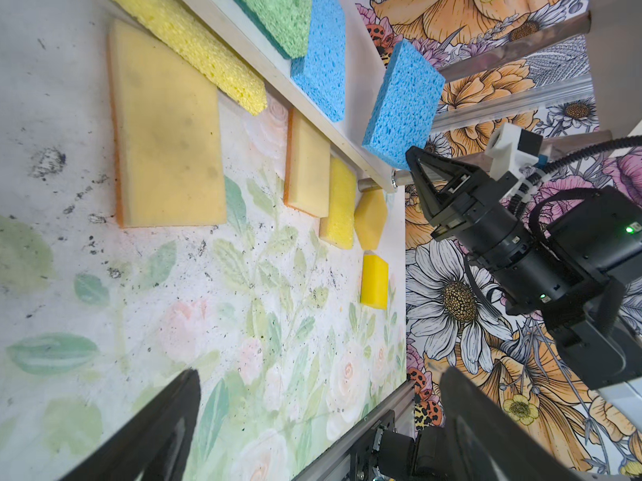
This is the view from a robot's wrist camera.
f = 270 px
If y counts upward from the bottom of the image, does min(y of the yellow sponge at (335, 231), y of the light blue sponge at (319, 69)) equal the y of the yellow sponge at (335, 231)? yes
First claim: the light blue sponge at (319, 69) is nearer the camera than the small yellow block at (375, 266). Second claim: the small yellow block at (375, 266) is nearer the camera than the light blue sponge at (319, 69). Which is false, the first claim or the second claim? the second claim
Is it correct to say that the light blue sponge at (319, 69) sits farther from the camera than the yellow sponge at (335, 231)? no
